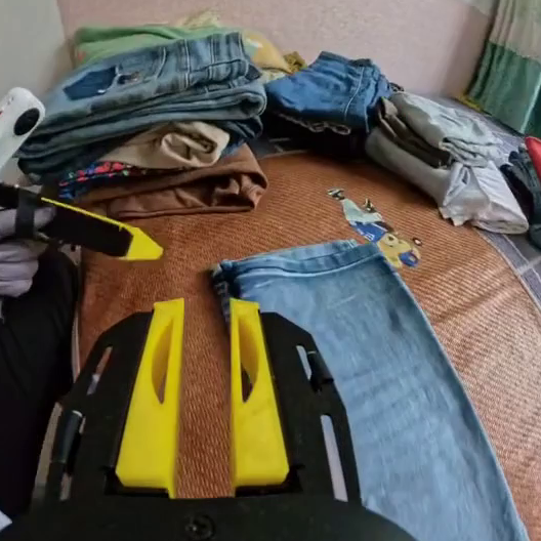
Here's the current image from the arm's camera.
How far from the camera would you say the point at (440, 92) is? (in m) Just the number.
1.39
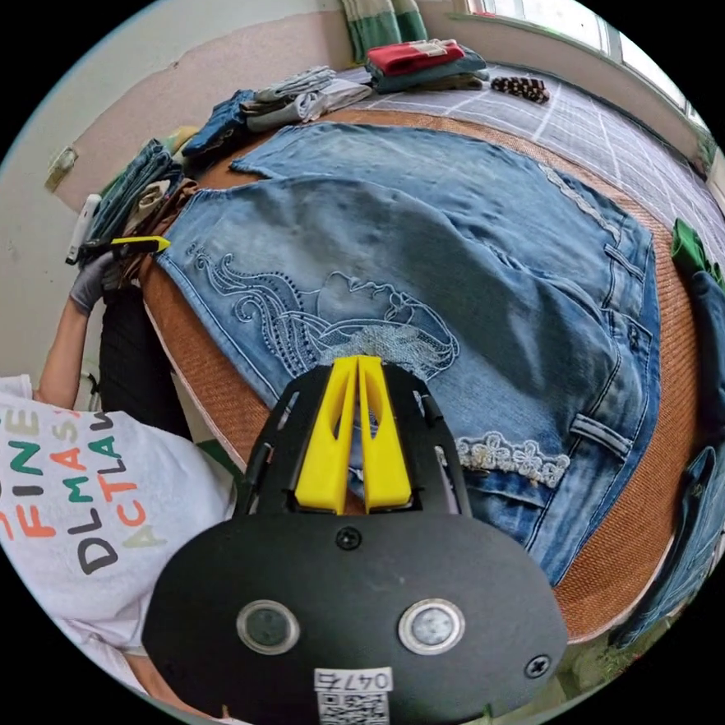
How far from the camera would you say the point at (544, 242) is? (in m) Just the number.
0.20
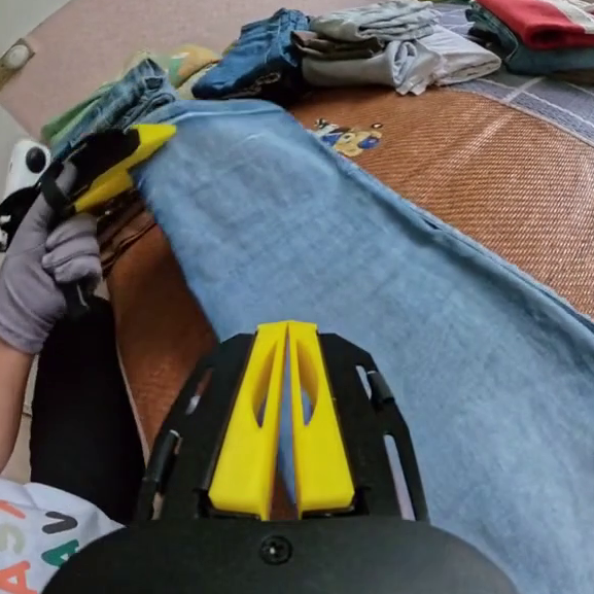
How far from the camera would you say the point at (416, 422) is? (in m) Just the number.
0.19
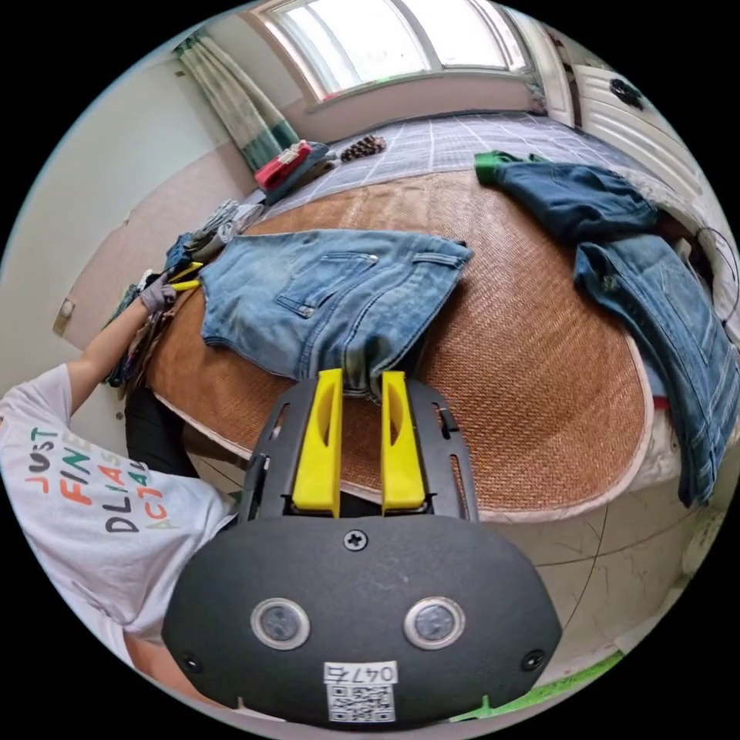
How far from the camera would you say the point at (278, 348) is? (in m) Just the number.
0.25
